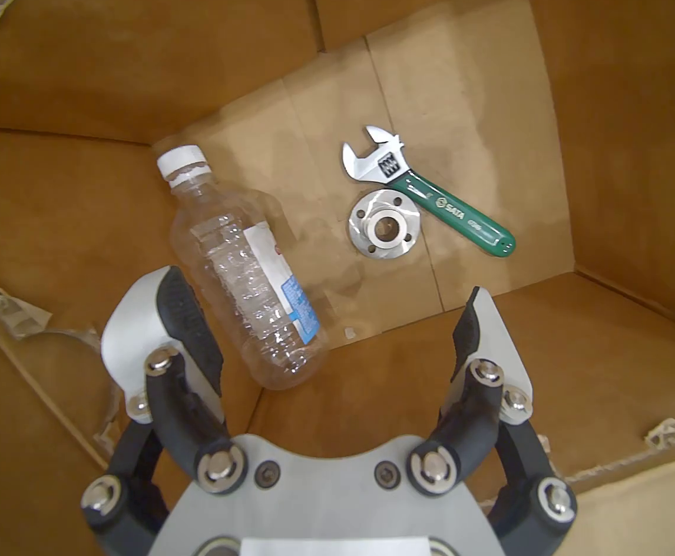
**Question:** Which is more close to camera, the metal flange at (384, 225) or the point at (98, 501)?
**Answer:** The point at (98, 501).

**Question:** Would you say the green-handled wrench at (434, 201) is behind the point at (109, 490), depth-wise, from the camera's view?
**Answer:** Yep.

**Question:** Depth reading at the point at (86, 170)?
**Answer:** ~152 mm.

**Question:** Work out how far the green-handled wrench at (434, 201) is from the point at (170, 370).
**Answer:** ~201 mm.

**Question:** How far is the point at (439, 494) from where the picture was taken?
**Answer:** ~56 mm.

